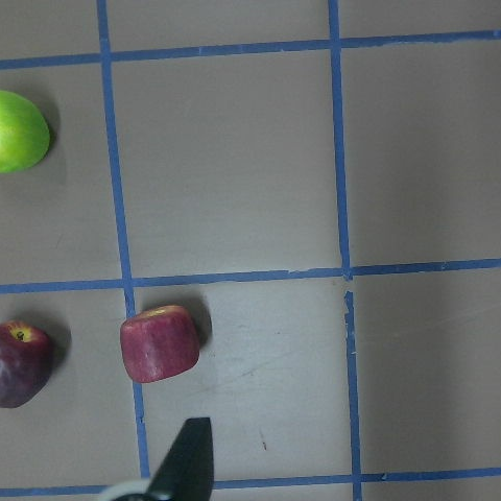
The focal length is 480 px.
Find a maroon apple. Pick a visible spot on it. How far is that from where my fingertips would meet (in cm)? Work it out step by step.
Where the fingertips would meet: pixel (356, 426), depth ≈ 16.0 cm
Maroon apple: pixel (16, 361), depth ≈ 47.8 cm
Forward = object depth - fingertip depth = 47.8 - 16.0 = 31.8 cm
Right of the fingertips ≈ -31.2 cm
Down from the fingertips ≈ 5.1 cm
Straight-line distance = √(forward² + right² + down²) = √(31.8² + (-31.2)² + 5.1²) = 44.8 cm
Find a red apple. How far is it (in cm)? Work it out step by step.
Pixel: (161, 342)
Edge pixels: (123, 354), (199, 332)
Size in the image = √((199 - 123)² + (354 - 332)²) = 79 px
Actual size ≈ 7.5 cm
Distance from the camera = focal length · actual size / size in the image = 480 · 7.5 / 79 = 45.6 cm
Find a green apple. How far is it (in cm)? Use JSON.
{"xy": [14, 129], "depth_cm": 45.8}
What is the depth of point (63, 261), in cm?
52.5
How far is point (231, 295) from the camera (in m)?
0.528
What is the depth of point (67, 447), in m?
0.548
